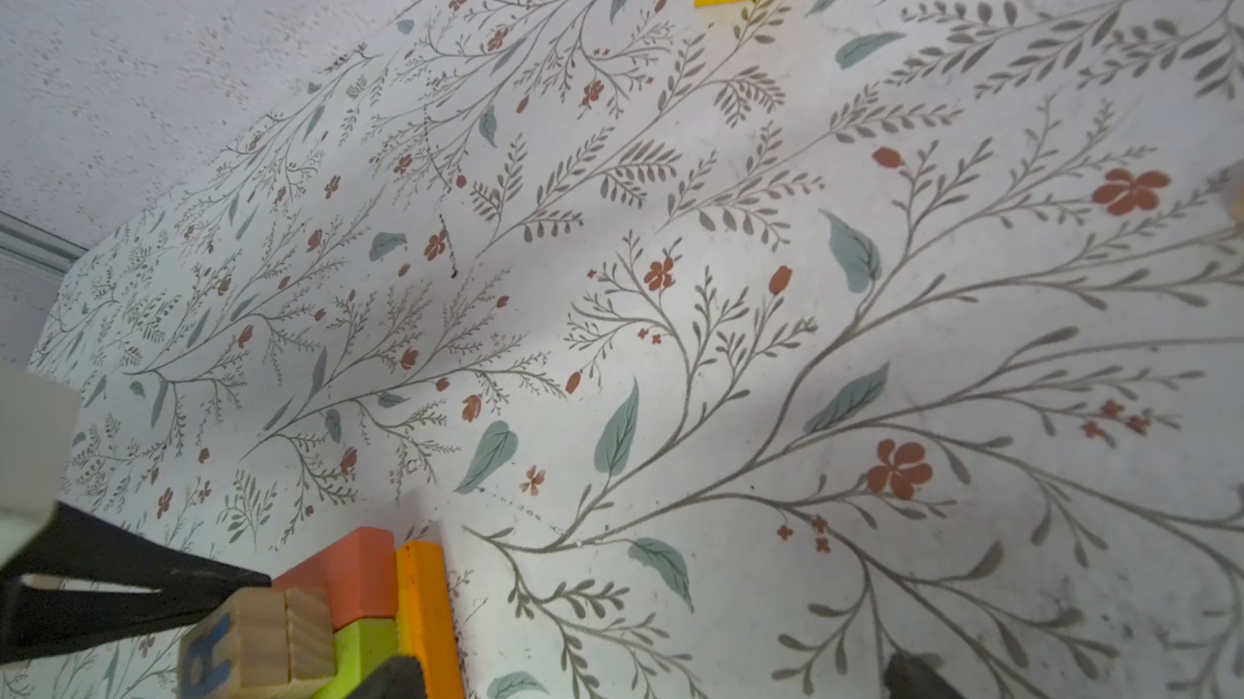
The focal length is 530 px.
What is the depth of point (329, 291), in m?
0.313
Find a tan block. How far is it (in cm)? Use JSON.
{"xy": [232, 651], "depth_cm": 15.4}
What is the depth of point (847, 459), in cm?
14.9
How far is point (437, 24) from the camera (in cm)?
36.2
